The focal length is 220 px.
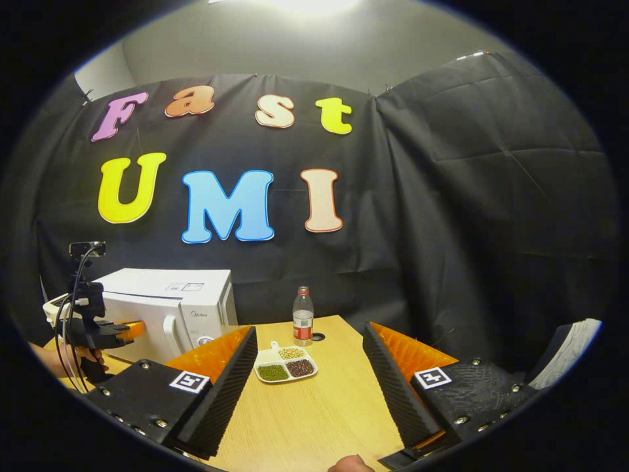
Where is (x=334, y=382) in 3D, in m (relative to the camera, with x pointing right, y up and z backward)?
(0.051, -0.390, -0.381)

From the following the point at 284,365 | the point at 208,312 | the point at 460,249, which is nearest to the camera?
the point at 208,312

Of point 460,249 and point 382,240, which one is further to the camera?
point 382,240

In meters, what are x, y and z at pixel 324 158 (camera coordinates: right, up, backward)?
(0.044, 0.387, -0.866)

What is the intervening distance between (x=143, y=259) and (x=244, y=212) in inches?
17.92

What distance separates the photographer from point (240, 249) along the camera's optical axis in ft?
2.42

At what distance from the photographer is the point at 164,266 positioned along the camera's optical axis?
62.5 centimetres

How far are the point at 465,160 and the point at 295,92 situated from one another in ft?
2.81

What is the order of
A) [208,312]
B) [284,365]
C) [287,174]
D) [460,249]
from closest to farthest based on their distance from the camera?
1. [208,312]
2. [284,365]
3. [460,249]
4. [287,174]

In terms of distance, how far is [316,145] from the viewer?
33.68 inches

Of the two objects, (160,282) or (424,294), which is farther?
(424,294)

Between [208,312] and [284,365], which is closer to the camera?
[208,312]

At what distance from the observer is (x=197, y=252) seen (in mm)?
678

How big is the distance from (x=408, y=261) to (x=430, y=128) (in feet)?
2.15

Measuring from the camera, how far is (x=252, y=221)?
29.80 inches

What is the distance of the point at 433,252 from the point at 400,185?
0.37 m

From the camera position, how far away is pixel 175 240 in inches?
25.44

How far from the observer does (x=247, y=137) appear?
746 millimetres

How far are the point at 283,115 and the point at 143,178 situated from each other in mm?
675

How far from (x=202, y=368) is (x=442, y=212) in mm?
875

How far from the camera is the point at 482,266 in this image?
0.55m

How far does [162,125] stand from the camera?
59.6cm

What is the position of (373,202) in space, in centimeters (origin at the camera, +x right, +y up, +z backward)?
(26.7, 17.1, -91.9)
